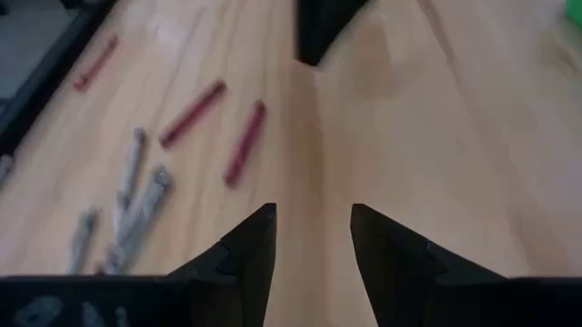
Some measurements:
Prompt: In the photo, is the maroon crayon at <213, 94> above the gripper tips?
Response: Yes

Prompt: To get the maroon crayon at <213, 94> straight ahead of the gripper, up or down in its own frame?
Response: Up

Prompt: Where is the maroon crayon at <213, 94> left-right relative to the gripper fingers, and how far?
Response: Left 8.3 centimetres

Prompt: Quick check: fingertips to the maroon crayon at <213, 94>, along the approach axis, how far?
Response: 17.4 centimetres

